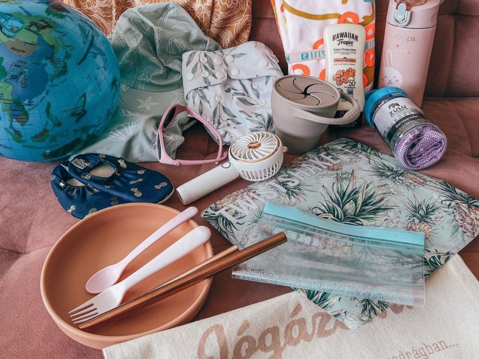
true length of the white plastic fork at pixel 138,276 (centimetres) ... 15.8
the terracotta bowl z distance from camera (centimetres) ... 60.7
the pink plastic spoon vs the teal zipper seal (larger) ... teal zipper seal
the reusable silicone zip bag tip-to-tip length (centimetres) ... 17.6
width (the terracotta bowl) (centimetres) ... 17.4
depth of the pink plastic spoon (centimetres) ... 58.1
